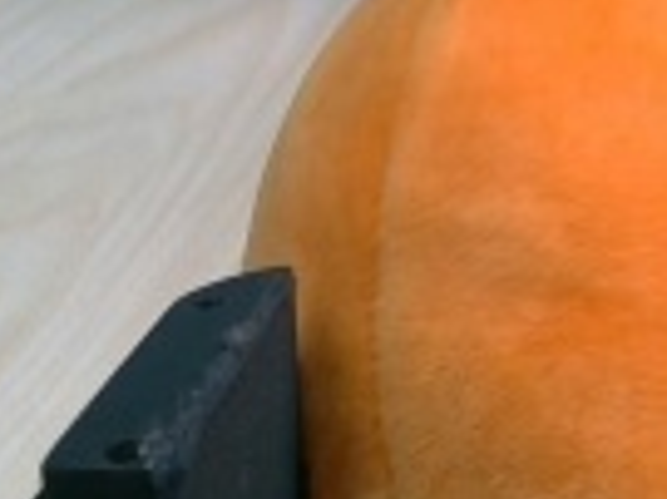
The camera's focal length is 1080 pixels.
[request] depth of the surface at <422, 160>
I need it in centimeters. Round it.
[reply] 9
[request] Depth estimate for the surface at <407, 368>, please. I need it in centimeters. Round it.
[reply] 9
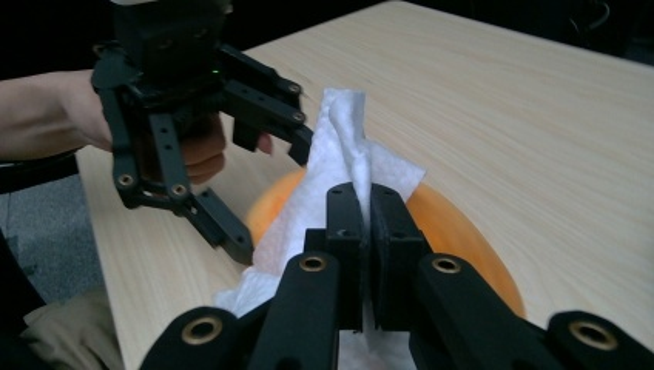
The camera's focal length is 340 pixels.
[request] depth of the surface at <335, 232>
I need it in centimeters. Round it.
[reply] 8
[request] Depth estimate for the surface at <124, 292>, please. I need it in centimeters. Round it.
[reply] 25
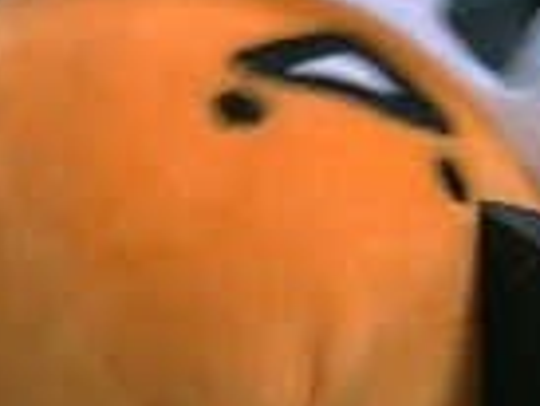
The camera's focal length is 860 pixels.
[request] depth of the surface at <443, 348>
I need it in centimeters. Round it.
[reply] 9
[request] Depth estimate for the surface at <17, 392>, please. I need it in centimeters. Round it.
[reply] 8
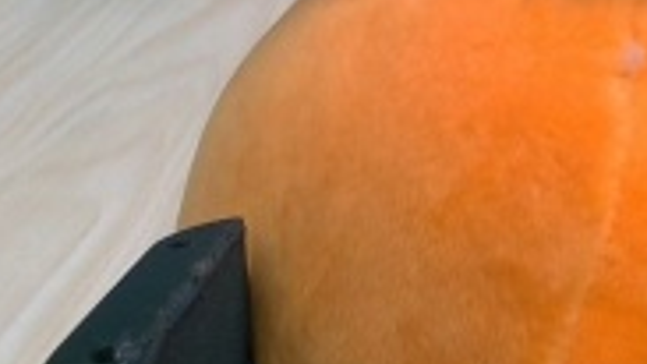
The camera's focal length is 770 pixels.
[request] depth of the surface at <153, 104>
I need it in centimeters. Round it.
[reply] 24
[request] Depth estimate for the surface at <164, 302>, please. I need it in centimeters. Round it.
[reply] 8
